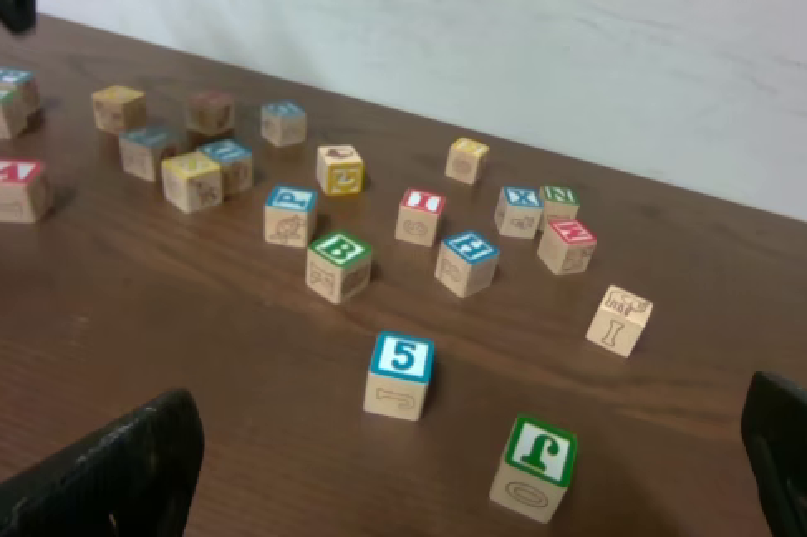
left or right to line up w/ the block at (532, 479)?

right

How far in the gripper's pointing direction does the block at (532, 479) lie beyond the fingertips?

98 millimeters

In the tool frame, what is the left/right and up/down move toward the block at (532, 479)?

32 millimeters right, 124 millimeters down

